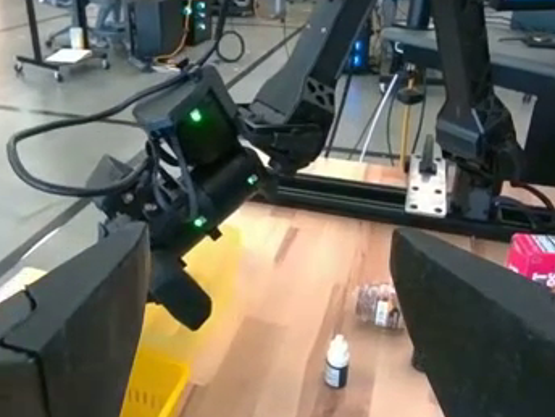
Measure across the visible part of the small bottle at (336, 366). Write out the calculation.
Physical size ≈ 4.4 cm
Opposite edges: (335, 386), (339, 335)
Size in pixels = √((339 - 335)² + (386 - 335)²) = 51 px
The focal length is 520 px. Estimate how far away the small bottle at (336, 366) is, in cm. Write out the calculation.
Depth = focal length × physical size / size in pixels = 520 × 4.4 / 51 = 44.9 cm
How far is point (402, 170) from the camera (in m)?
0.79
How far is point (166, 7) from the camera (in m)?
4.52
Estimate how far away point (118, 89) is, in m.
3.92
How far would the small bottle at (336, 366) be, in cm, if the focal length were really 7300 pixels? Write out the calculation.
Depth = focal length × physical size / size in pixels = 7300 × 4.4 / 51 = 629.8 cm
